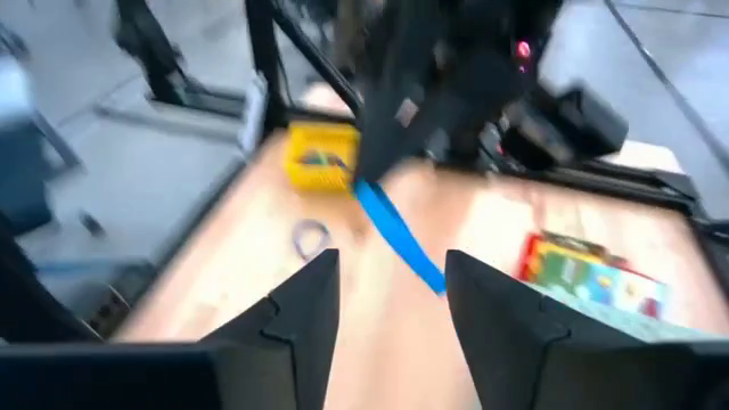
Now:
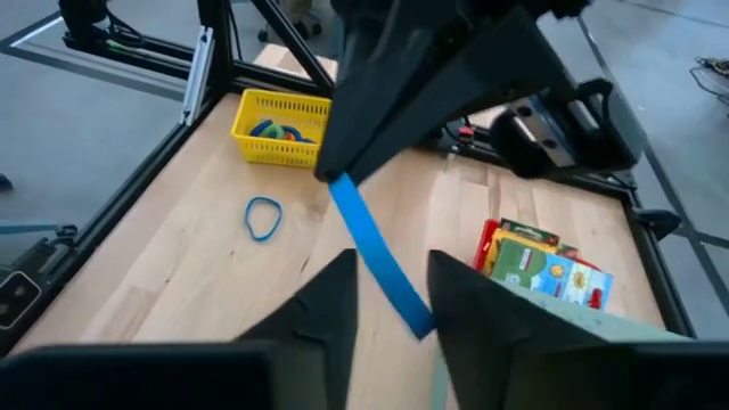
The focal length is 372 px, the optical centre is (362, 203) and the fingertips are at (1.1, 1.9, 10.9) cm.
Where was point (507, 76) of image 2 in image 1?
[488, 96]
